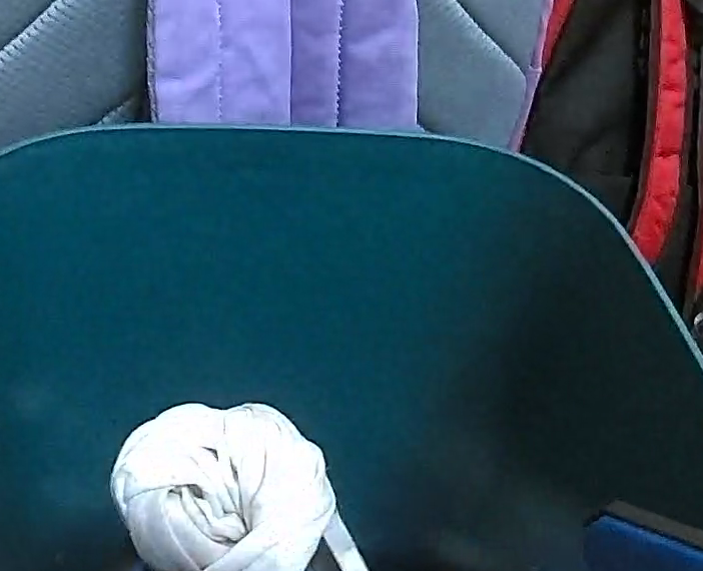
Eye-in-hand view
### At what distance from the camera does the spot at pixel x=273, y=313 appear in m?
The depth at the spot at pixel x=273, y=313 is 0.295 m.

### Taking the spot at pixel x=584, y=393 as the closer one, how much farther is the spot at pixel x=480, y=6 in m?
How much farther the spot at pixel x=480, y=6 is than the spot at pixel x=584, y=393 from the camera: 0.065 m.

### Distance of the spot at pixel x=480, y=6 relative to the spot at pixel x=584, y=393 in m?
Measured in 3D, the distance from the spot at pixel x=584, y=393 to the spot at pixel x=480, y=6 is 0.172 m.

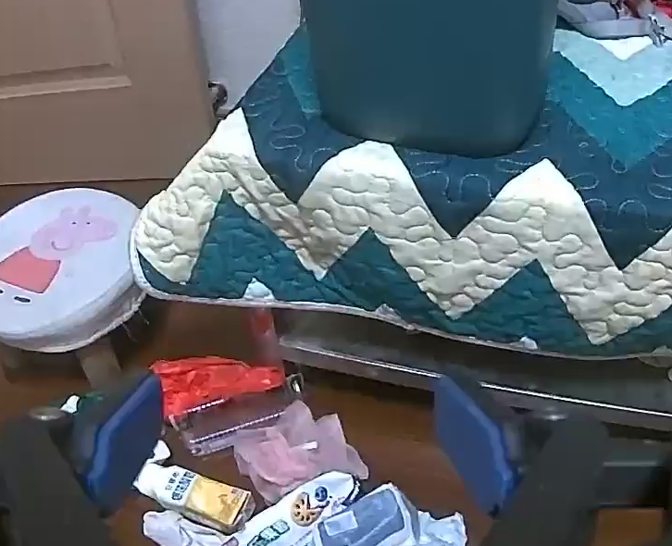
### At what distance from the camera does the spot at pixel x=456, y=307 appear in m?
The depth at the spot at pixel x=456, y=307 is 0.627 m.

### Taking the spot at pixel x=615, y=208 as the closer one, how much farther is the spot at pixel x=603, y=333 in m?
How much farther the spot at pixel x=603, y=333 is than the spot at pixel x=615, y=208 from the camera: 0.083 m.

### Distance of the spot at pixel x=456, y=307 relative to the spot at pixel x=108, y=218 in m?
Measured in 3D, the distance from the spot at pixel x=108, y=218 to the spot at pixel x=456, y=307 is 0.494 m.

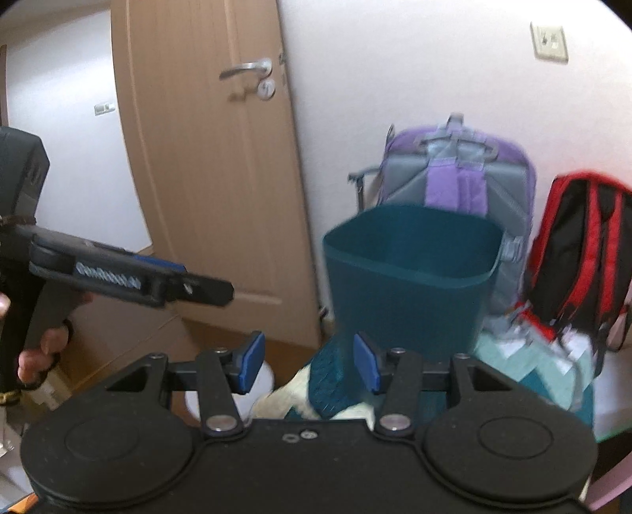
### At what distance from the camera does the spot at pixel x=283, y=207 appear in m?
The depth at the spot at pixel x=283, y=207 is 0.864 m.

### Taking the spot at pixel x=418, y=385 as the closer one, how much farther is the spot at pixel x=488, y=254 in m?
How much farther the spot at pixel x=488, y=254 is than the spot at pixel x=418, y=385 from the camera: 0.318 m.

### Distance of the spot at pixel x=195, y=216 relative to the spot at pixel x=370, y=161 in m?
Measured in 3D, the distance from the spot at pixel x=370, y=161 to the spot at pixel x=195, y=216 is 0.655 m.

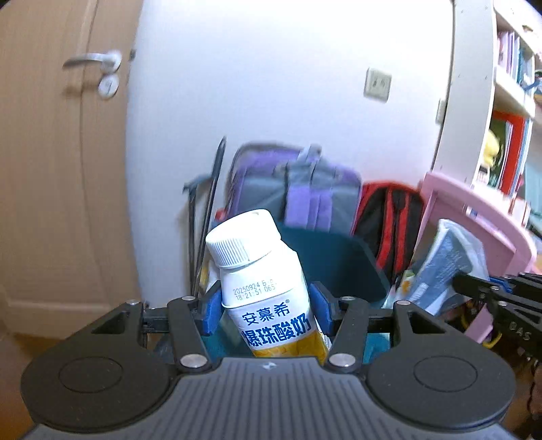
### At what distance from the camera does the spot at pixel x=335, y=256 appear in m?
The depth at the spot at pixel x=335, y=256 is 0.515 m.

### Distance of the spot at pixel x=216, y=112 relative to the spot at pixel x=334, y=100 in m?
Measured in 3D, the distance from the spot at pixel x=334, y=100 to the spot at pixel x=216, y=112 is 0.329 m.

